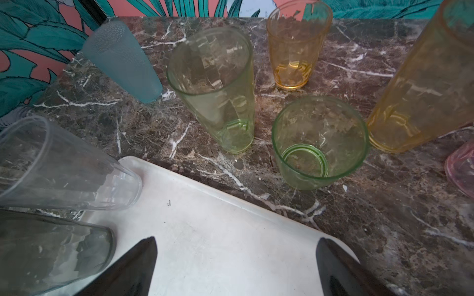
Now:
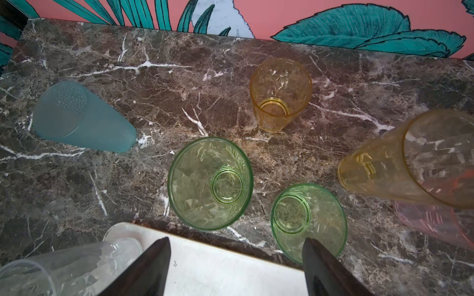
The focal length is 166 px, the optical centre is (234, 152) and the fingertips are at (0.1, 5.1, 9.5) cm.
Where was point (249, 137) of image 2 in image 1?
[265, 94]
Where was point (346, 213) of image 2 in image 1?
[376, 174]
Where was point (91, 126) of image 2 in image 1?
[124, 55]
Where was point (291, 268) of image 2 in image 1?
[297, 226]
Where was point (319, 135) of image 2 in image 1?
[343, 93]
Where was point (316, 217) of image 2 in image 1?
[334, 173]
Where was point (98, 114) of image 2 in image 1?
[132, 48]
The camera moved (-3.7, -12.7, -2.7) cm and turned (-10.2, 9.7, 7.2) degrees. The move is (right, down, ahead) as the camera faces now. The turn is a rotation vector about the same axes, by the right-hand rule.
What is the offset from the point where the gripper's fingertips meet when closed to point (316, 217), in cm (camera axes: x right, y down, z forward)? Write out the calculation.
In image 1: (334, 173)
Lens distortion: small
Without the rotation = (334, 173) rotated by (10.2, -9.7, -7.2) degrees = (299, 133)
Disparity in y = 133 − 217 = -84 px
Pixels from centre = 133 − 152 = -19 px
Depth = (focal length × move down − pixels from centre × move ahead) / disparity = (166 × (-12.7) − (-19) × (-2.7)) / (-84) = (-2108.2 − 51.3) / (-84) = -2159.5 / (-84) = 25.7 cm
Right of the camera ≈ 12.7 cm
Down from the camera ≈ 9.5 cm
Offset = (right, down, depth) − fingertips = (12.7, 9.5, 25.7) − (0.1, 5.1, 9.5) = (12.6, 4.4, 16.2) cm
Between the fingers? no
